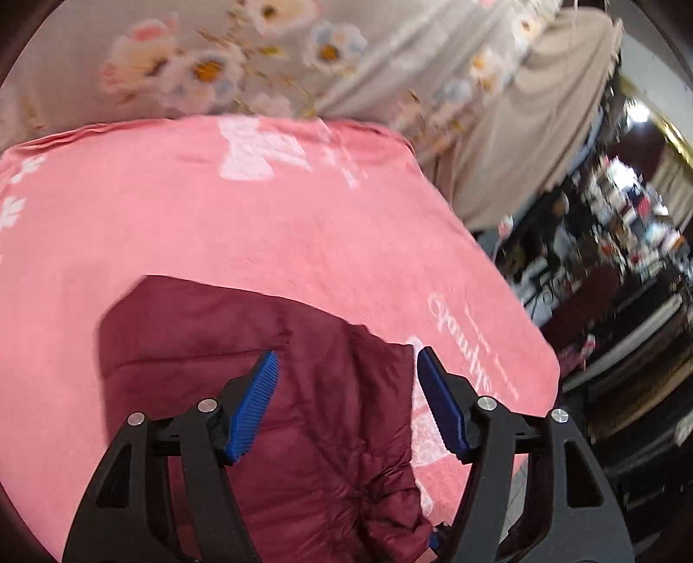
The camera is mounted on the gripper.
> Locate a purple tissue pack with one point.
Not in frame.
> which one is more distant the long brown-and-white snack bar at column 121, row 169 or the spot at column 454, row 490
Not visible.
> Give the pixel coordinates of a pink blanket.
column 269, row 243
